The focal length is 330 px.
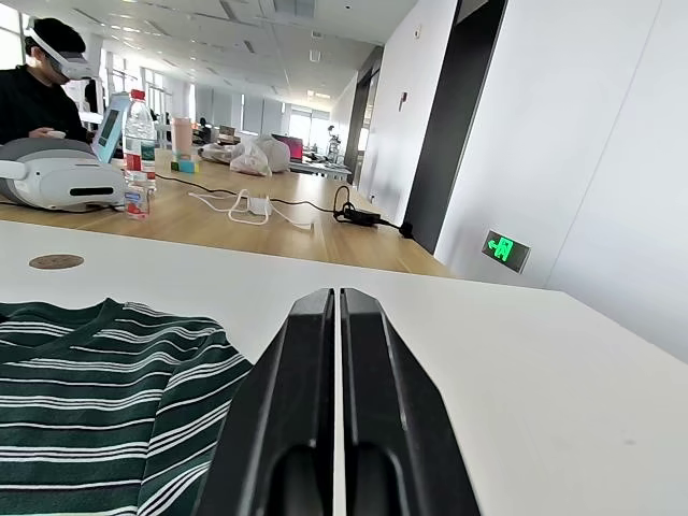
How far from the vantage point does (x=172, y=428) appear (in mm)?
189

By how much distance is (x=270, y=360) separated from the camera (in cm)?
6.5

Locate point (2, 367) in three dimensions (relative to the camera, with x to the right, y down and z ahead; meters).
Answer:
(-0.223, 0.059, 0.209)

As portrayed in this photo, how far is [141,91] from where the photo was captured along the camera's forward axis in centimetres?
69.2

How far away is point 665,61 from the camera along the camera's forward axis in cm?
96.3

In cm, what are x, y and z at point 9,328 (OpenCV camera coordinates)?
(-25.0, 3.9, 24.0)

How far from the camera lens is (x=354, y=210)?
2.781 ft

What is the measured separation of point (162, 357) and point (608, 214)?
1.368 metres

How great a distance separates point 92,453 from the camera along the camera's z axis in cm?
16.8

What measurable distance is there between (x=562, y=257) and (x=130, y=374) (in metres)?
1.433

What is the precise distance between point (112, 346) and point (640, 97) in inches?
60.05

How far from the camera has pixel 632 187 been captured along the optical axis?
1.032 metres

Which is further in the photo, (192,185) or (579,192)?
(579,192)

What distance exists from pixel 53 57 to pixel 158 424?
162.2 cm

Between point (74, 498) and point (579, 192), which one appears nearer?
point (74, 498)

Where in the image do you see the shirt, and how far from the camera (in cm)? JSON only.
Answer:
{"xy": [97, 386], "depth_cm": 21.0}

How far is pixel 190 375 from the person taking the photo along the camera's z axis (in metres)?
0.222

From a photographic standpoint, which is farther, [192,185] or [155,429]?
[192,185]
